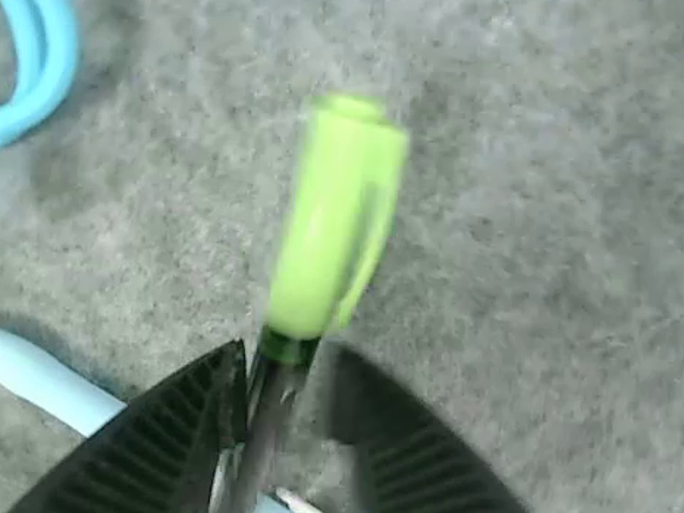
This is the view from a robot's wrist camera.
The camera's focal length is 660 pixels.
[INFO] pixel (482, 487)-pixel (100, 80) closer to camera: pixel (482, 487)
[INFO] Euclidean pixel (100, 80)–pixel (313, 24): 4.6 centimetres
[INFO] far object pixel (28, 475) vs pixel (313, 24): pixel (28, 475)
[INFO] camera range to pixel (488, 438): 18.2 centimetres
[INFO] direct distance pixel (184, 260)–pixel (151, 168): 2.3 centimetres
